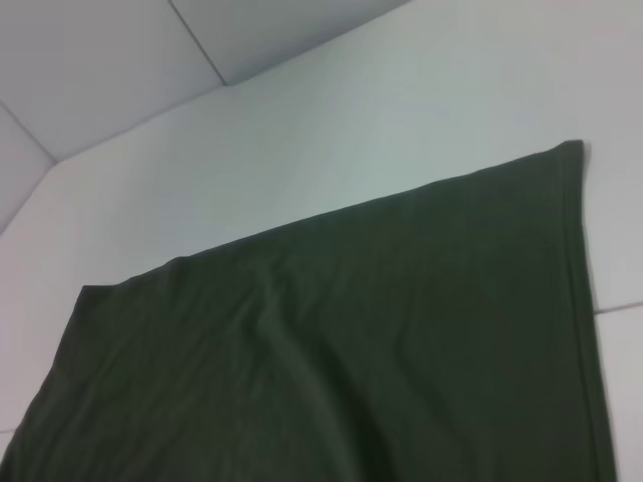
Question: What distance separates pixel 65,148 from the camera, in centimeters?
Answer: 113.5 cm.

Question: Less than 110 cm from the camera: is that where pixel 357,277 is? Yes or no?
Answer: Yes.

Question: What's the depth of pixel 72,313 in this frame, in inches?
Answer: 26.2 in.

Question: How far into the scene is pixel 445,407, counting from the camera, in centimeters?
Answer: 35.1 cm.

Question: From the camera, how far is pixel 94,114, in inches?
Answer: 42.3 in.

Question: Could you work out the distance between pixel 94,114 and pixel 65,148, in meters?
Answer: 0.109 m.

